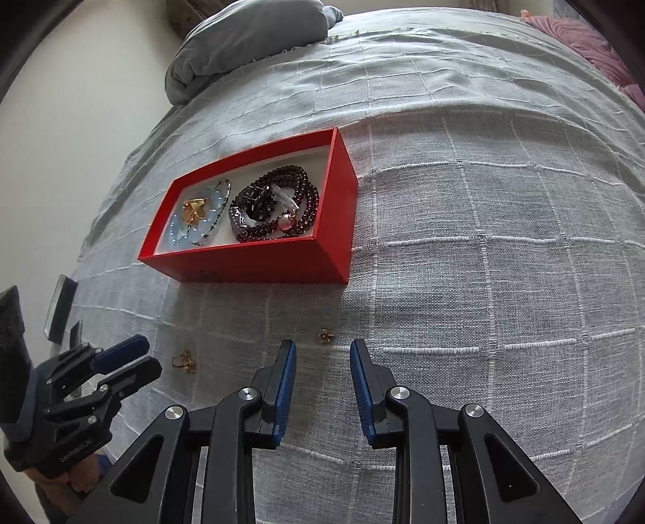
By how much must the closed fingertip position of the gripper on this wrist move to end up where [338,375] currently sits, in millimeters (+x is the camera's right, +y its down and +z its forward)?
(7, 18, 11)

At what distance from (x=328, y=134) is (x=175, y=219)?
0.158 meters

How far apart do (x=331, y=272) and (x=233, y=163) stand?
0.131 meters

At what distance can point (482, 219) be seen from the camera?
0.139m

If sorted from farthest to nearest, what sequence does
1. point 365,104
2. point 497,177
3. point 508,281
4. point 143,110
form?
point 143,110
point 365,104
point 497,177
point 508,281

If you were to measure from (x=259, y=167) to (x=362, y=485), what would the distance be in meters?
0.231

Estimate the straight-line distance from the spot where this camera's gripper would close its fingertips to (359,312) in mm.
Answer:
34

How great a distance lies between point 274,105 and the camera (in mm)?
305

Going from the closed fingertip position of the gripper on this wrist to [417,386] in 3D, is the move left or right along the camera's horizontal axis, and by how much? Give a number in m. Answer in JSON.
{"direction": "right", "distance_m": 0.050}

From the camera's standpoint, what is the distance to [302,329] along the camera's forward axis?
0.521 ft

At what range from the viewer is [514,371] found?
0.103 meters

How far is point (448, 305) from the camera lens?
0.431ft

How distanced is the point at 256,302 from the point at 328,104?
0.852 feet

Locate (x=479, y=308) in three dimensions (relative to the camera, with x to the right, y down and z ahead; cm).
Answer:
(9.0, 1.5, 12.4)

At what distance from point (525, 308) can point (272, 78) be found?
57.2 cm

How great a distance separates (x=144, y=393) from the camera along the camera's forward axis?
196 mm

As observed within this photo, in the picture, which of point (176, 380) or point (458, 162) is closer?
point (458, 162)

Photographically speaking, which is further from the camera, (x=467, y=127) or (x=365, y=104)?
(x=365, y=104)

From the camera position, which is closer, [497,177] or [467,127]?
[497,177]

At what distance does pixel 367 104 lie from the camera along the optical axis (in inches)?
9.04

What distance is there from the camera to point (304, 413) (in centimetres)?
13.9

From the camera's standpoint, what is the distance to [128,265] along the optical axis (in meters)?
0.299

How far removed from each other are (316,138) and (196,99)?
0.670m

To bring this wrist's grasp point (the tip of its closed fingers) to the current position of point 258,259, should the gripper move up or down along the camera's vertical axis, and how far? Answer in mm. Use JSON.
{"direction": "up", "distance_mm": 51}

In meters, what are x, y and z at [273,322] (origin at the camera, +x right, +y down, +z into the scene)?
(-0.035, 0.026, 0.168)

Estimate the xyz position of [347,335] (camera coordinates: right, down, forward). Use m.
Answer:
(0.014, 0.031, 0.148)

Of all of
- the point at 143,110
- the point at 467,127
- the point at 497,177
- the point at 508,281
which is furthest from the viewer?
the point at 143,110
